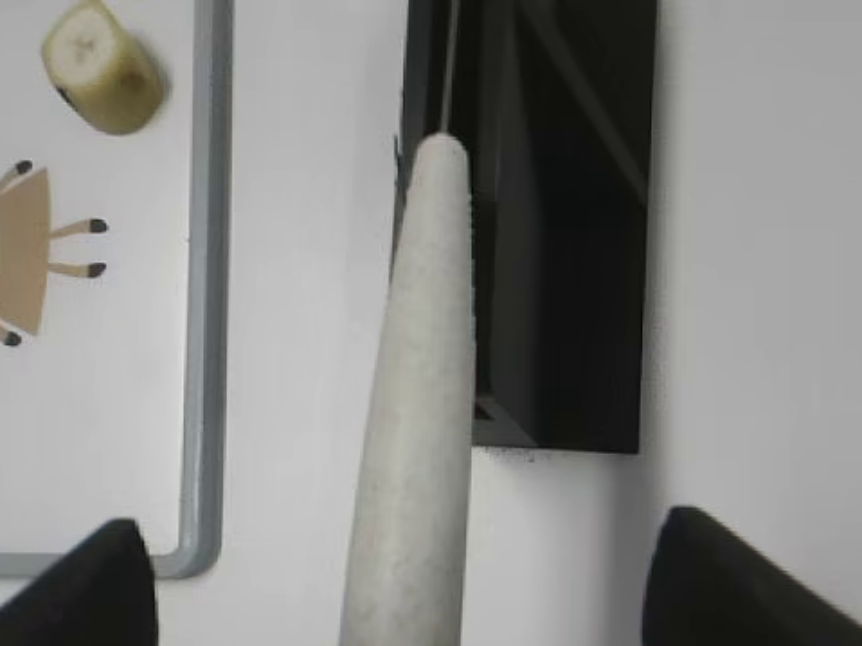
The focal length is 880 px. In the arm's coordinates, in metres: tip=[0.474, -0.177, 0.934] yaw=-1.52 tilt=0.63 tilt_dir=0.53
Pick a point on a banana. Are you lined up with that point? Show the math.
Banana: pixel (103, 72)
Going straight down, the gripper lands at: (423, 577)
Error right in the image ≈ -0.137 m
Error up in the image ≈ 0.151 m
Image right, in the arm's axes = (cos(yaw), sin(yaw)) = (cos(-1.52), sin(-1.52)) = (0.051, -0.999)
Image up, in the arm's axes = (-sin(yaw), cos(yaw)) = (0.999, 0.051)
Move = error right × image right + error up × image up = -0.137 × (0.051, -0.999) + 0.151 × (0.999, 0.051) = (0.144, 0.145) m
Goal = tip + move = (0.474, -0.177) + (0.144, 0.145) = (0.618, -0.032) m
Length of the move = √(0.144² + 0.145²) = 0.204 m
Lined up (within 0.02 m)? 0.204 ≥ 0.02, so no
